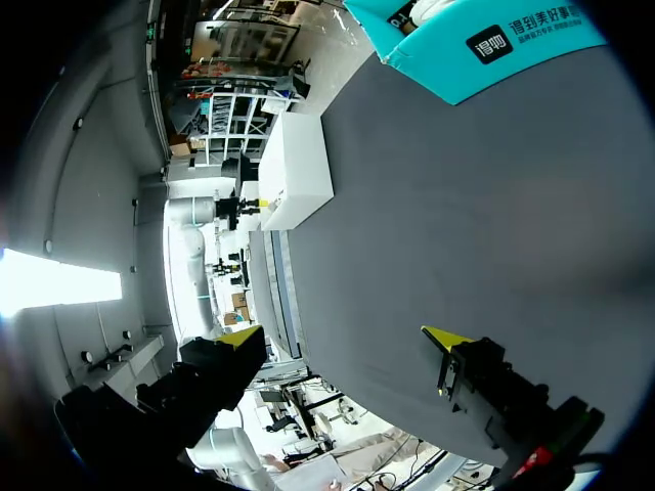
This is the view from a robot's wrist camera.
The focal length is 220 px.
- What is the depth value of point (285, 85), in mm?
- 2385 mm
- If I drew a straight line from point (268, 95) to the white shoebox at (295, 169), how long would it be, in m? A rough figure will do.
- 3.06 m
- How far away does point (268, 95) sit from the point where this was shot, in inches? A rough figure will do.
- 98 in
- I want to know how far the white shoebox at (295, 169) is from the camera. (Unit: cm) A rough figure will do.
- 54 cm
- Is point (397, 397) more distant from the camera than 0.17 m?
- yes
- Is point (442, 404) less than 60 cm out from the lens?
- yes
